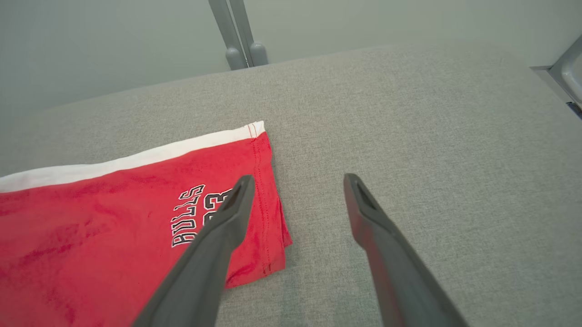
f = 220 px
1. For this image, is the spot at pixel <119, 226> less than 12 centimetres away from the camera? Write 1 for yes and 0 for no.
0
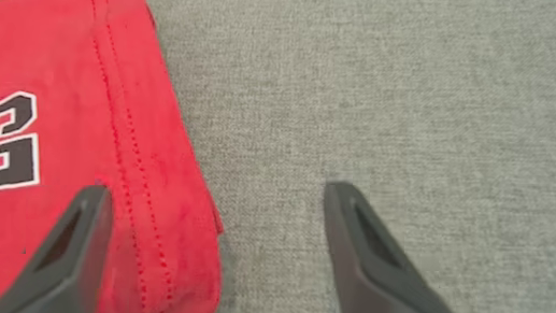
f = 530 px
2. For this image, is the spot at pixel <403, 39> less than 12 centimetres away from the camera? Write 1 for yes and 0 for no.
0
